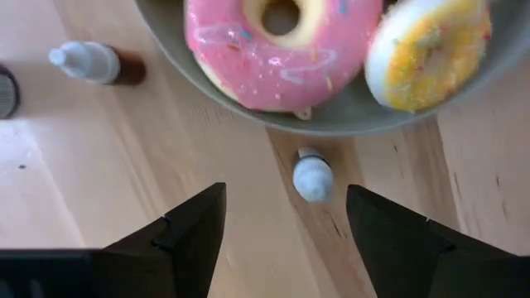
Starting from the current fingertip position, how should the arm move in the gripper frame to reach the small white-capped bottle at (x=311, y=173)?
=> It needs 0.9 cm right, 0.8 cm up and 0.7 cm forward.
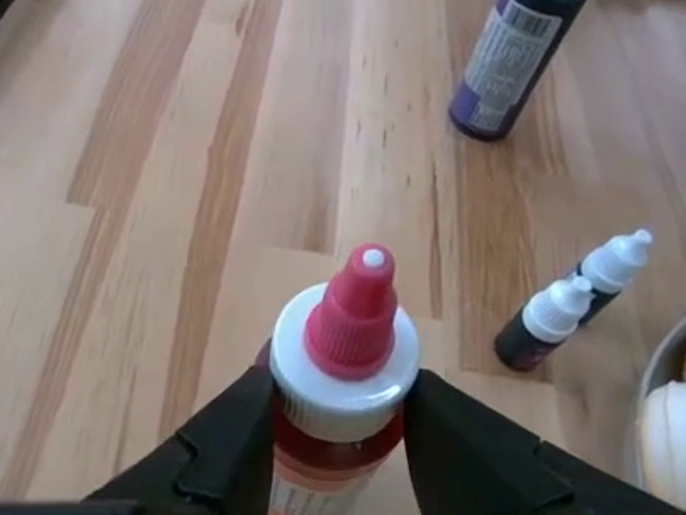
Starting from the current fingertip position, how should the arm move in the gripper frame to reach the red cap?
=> It needs 0.2 cm left, 2.2 cm up and 1.4 cm back.
